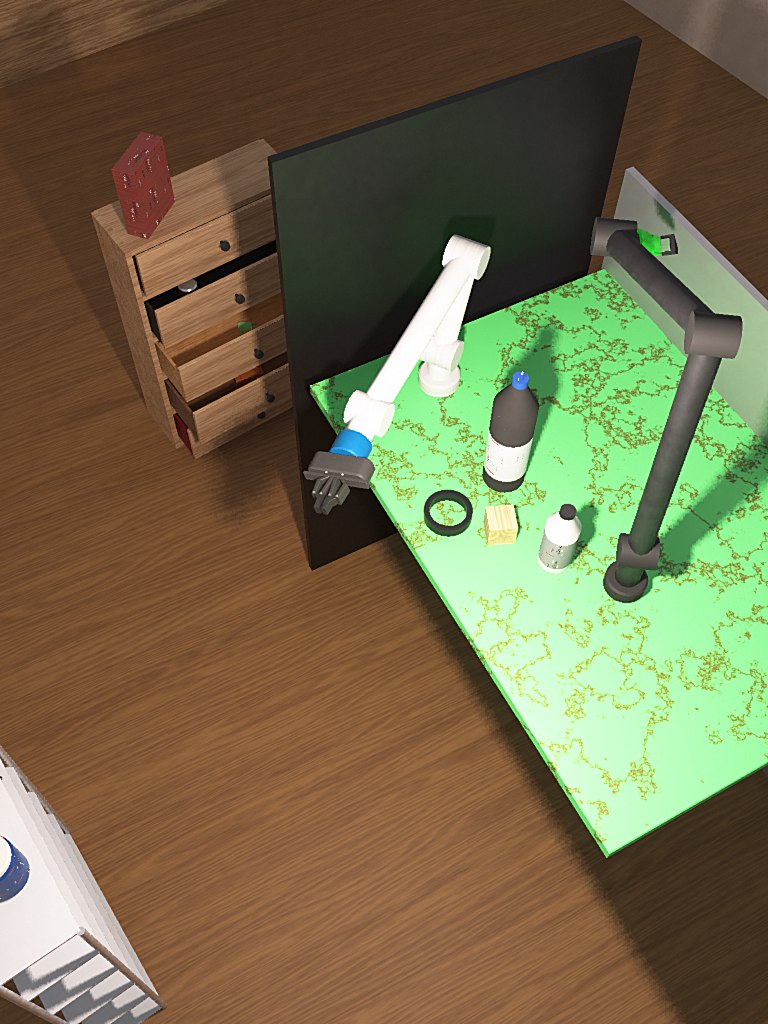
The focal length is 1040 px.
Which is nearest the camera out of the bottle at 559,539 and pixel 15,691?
bottle at 559,539
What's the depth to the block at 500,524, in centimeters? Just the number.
204
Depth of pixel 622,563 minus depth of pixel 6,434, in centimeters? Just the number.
-147
